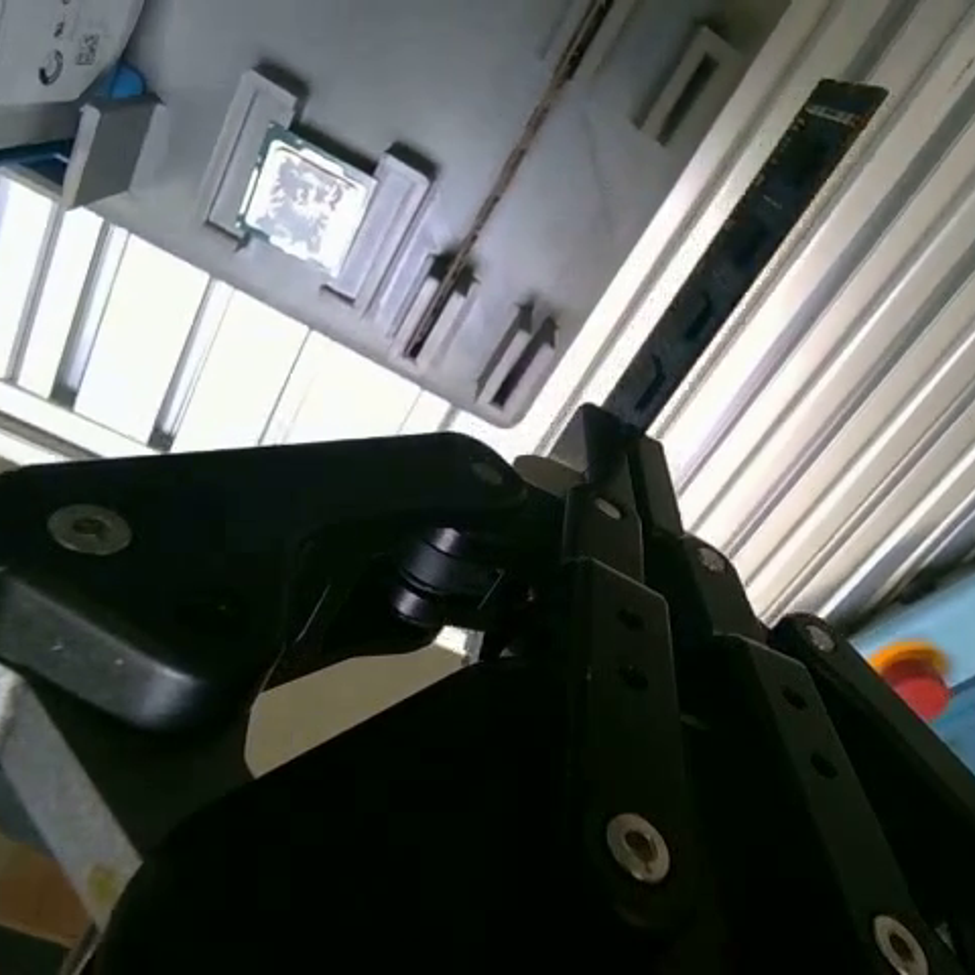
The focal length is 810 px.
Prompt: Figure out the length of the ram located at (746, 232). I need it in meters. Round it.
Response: 0.07 meters

